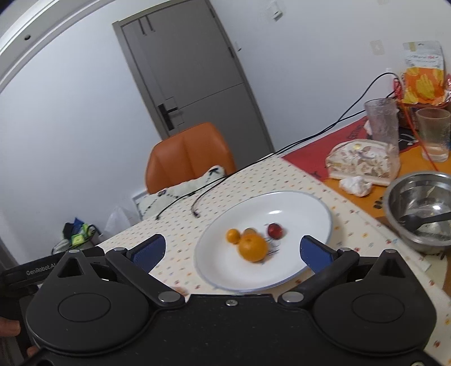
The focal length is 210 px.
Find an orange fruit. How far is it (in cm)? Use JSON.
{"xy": [252, 247], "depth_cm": 28.0}
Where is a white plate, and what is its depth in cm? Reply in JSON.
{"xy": [301, 214], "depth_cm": 32.1}
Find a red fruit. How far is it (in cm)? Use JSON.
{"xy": [274, 229], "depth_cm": 30.9}
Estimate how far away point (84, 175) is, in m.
1.572
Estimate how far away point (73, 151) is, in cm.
148.4
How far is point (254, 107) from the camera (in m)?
1.785
